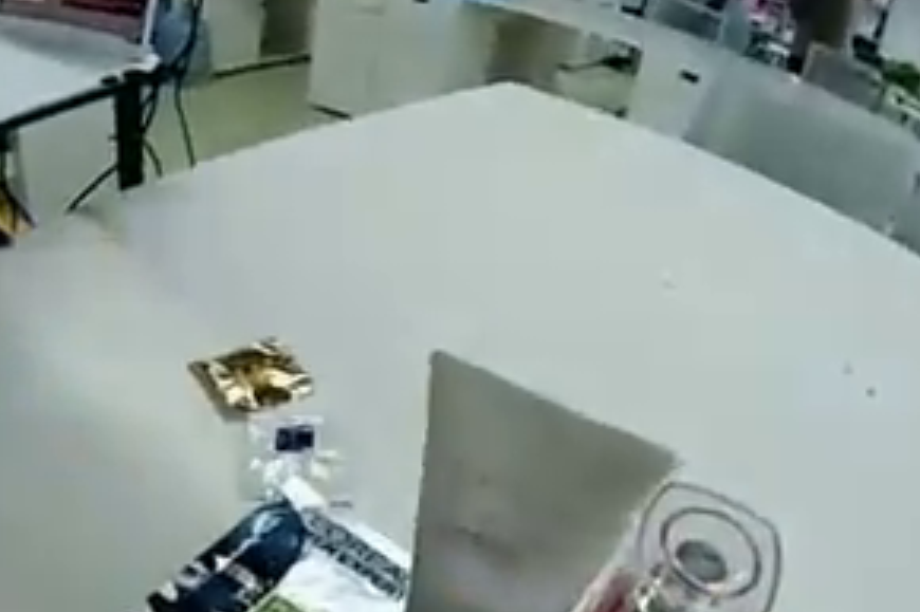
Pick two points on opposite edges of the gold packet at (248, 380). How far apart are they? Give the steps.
Actual span ~ 6.3 cm
Edges: (208, 393), (299, 364)
Span in pixels = sqrt((299 - 208)**2 + (393 - 364)**2) = 96 px
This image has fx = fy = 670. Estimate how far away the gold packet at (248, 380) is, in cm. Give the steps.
Distance = focal length * actual span / span in pixels = 670 * 6.3 / 96 = 44.0 cm
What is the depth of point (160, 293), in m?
0.485
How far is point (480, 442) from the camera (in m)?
0.154
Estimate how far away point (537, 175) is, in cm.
77.1
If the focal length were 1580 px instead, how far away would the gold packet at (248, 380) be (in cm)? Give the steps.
Distance = focal length * actual span / span in pixels = 1580 * 6.3 / 96 = 103.7 cm
